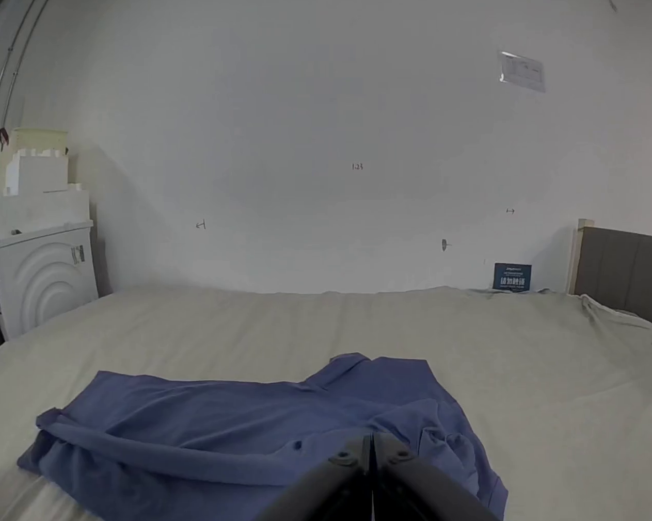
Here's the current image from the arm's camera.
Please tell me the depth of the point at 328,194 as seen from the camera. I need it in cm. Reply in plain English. Measured from the camera, the point at 328,194 is 109 centimetres away.
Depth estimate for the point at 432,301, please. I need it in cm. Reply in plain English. The point at 432,301 lies at roughly 87 centimetres from the camera.
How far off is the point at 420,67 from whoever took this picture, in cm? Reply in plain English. The depth of the point at 420,67 is 97 centimetres.
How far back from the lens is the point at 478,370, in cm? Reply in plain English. The distance from the camera to the point at 478,370 is 45 centimetres.
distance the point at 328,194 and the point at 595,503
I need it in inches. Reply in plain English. The Euclidean distance from the point at 328,194 to the point at 595,503 measures 44 inches.
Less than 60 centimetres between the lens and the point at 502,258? No.
